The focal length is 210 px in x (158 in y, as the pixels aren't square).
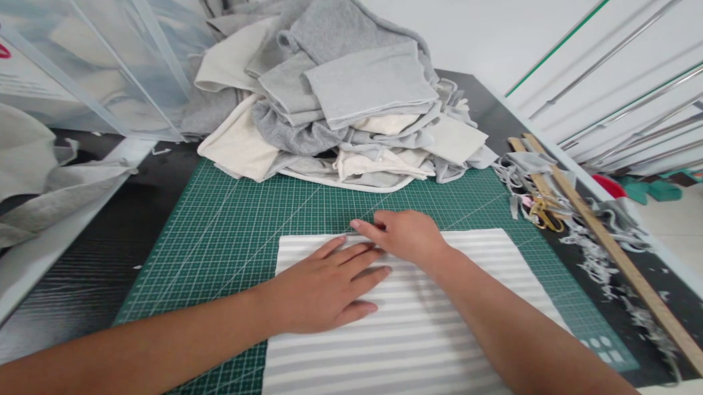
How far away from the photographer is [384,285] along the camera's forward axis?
270 mm

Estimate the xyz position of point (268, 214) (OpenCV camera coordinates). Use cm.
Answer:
(-12.7, 3.5, 31.1)

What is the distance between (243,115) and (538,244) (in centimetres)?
58.1

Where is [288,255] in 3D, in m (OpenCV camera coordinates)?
(-0.084, 0.105, 0.277)

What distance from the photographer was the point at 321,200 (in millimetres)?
344

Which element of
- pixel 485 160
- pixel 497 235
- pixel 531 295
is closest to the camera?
pixel 531 295

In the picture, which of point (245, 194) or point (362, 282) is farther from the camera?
point (245, 194)

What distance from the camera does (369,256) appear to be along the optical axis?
10.69 inches

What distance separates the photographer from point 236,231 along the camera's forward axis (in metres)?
0.29

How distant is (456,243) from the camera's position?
34.3 cm

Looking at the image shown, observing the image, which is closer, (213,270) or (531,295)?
(213,270)

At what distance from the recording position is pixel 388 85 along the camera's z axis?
12.96 inches

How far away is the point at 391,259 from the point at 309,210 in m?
0.16

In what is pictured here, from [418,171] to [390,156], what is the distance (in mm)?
65

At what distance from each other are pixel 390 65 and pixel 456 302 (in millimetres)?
467

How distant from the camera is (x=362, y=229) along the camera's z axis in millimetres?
280

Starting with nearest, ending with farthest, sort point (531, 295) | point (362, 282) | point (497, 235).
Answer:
point (362, 282) < point (531, 295) < point (497, 235)

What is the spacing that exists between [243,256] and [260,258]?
0.02 m

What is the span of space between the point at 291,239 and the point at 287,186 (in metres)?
0.12

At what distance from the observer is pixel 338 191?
36.2 centimetres

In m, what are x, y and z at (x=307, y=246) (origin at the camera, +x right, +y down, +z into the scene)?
(-0.062, 0.091, 0.289)

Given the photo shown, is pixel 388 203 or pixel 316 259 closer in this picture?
pixel 316 259

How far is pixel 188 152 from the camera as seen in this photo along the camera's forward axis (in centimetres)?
36.4
